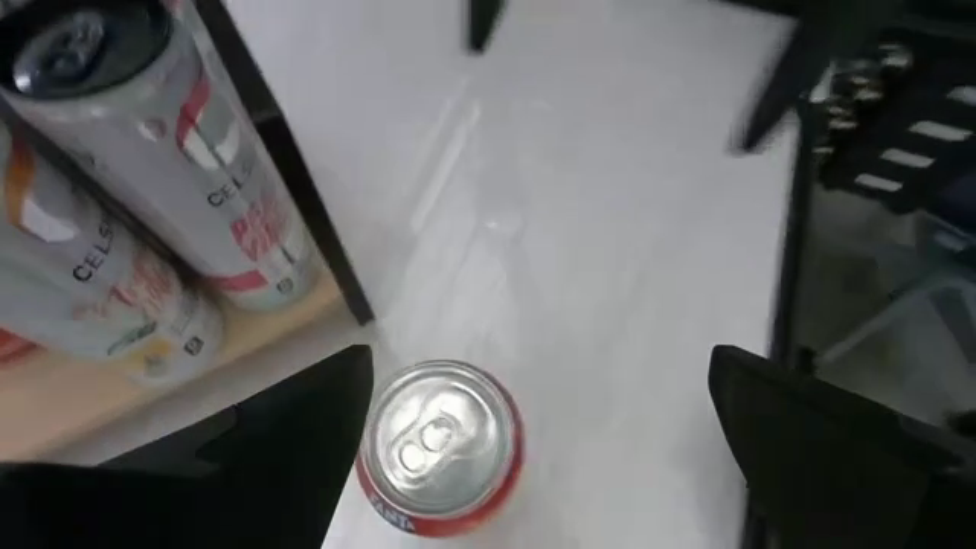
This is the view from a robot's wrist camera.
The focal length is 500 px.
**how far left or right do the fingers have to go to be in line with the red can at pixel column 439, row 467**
Left 2.8 centimetres

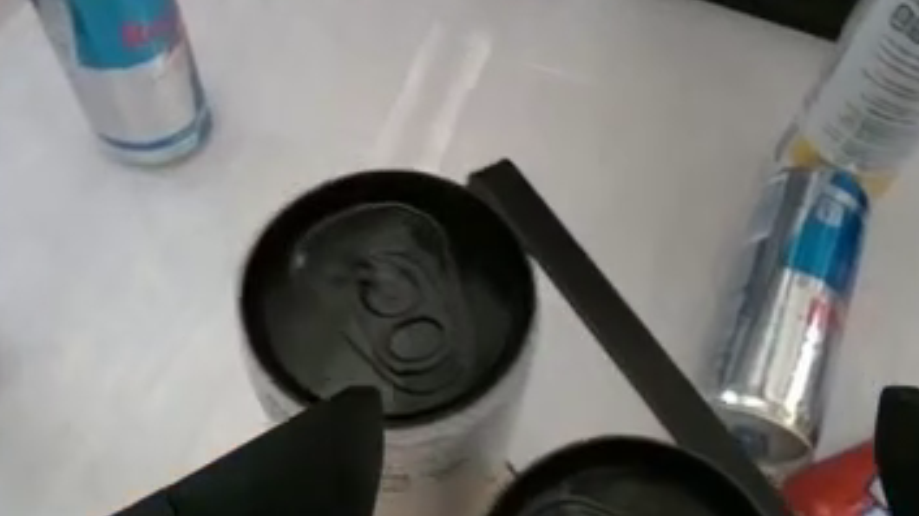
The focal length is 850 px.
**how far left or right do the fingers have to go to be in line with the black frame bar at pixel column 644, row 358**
Right 1.0 centimetres

